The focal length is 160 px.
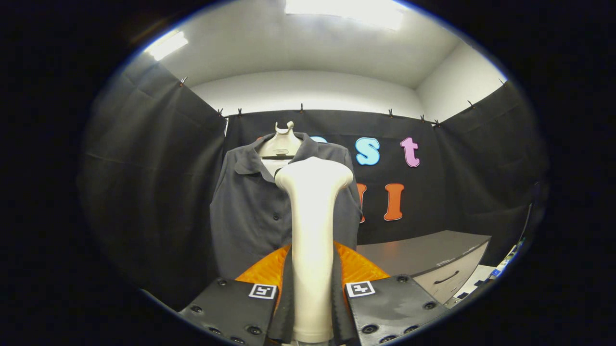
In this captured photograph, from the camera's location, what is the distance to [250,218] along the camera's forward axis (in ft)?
1.371

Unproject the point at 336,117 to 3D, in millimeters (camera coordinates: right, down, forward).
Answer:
(211, -617, 1265)

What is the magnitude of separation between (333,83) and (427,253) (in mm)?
2423

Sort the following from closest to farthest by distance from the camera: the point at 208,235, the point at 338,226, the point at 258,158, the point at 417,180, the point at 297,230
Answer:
the point at 297,230
the point at 338,226
the point at 258,158
the point at 208,235
the point at 417,180

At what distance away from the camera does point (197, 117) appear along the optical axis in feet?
2.718

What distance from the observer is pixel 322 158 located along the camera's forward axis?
46.9 centimetres

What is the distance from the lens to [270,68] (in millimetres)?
1870

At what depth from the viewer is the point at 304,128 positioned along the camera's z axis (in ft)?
4.064

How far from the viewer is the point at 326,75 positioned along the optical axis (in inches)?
76.10

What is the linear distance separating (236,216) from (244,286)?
0.404m

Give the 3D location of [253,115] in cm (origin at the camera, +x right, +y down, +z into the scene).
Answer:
(-54.8, -68.0, 128.4)

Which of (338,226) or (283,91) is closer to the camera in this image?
(338,226)

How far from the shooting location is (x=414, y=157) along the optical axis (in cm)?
116.9

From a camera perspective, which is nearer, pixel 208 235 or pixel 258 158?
pixel 258 158

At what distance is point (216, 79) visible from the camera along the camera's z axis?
1.875m

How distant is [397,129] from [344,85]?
4.189ft

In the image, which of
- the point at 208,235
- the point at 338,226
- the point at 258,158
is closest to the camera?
the point at 338,226

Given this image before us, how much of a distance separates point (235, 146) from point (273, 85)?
53.97 inches

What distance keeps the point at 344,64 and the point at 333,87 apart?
2.022 feet

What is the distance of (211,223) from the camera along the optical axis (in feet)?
1.262

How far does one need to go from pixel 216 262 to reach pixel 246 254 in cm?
11.6

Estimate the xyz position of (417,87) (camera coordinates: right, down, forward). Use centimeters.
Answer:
(190.2, -189.6, 186.5)

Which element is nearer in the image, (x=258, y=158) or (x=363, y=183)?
(x=258, y=158)
